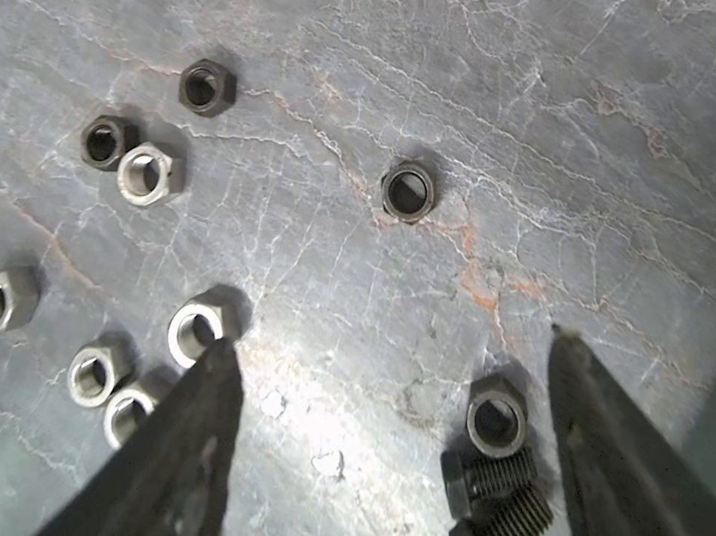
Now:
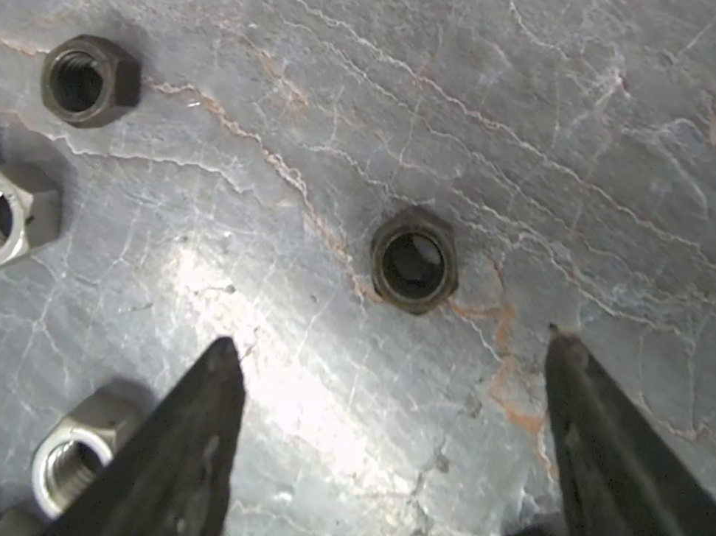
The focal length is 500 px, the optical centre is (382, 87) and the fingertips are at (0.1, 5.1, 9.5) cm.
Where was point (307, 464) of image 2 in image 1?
[343, 335]
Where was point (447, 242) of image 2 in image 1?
[430, 183]
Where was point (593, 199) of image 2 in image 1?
[524, 152]
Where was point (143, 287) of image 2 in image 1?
[236, 221]
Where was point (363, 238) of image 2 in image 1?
[377, 183]
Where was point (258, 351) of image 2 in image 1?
[309, 261]
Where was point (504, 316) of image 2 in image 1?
[469, 231]
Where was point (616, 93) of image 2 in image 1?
[537, 84]
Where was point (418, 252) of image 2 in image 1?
[408, 186]
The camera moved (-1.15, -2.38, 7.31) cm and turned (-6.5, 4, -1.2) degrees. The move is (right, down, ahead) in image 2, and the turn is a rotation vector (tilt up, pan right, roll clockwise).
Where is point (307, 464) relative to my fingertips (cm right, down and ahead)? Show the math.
In image 1: (343, 335)
Lens distortion: small
Without the rotation = (343, 335) rotated by (6.5, -4, 1.2) degrees = (306, 268)
Disparity in y = 268 − 464 = -196 px
Pixels from centre = 268 − 87 = 181 px
Depth = (focal length × move down − pixels from centre × move ahead) ÷ disparity = (500 × (-2.38) − 181 × 7.31) ÷ (-196) = (-1190 − 1323.11) ÷ (-196) = -2513.11 ÷ (-196) = 12.8 cm
Right of the camera ≈ -2.0 cm
Down from the camera ≈ 9.0 cm
Offset = (right, down, depth) − fingertips = (-2.0, 9.0, 12.8) − (0.1, 5.1, 9.5) = (-2.1, 3.9, 3.3) cm
If I closed now, would that point be between the fingertips? no
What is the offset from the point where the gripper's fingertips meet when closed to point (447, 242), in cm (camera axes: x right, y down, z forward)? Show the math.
In image 1: (430, 183)
Lens distortion: small
Without the rotation = (430, 183) rotated by (6.5, -4, 1.2) degrees = (393, 126)
Disparity in y = 126 − 242 = -116 px
Pixels from centre = 126 − 87 = 39 px
Depth = (focal length × move down − pixels from centre × move ahead) ÷ disparity = (500 × (-2.38) − 39 × 7.31) ÷ (-116) = (-1190 − 285.09) ÷ (-116) = -1475.09 ÷ (-116) = 12.7 cm
Right of the camera ≈ 1.7 cm
Down from the camera ≈ 3.7 cm
Offset = (right, down, depth) − fingertips = (1.7, 3.7, 12.7) − (0.1, 5.1, 9.5) = (1.6, -1.4, 3.2) cm
If I closed now, would that point be between the fingertips? no
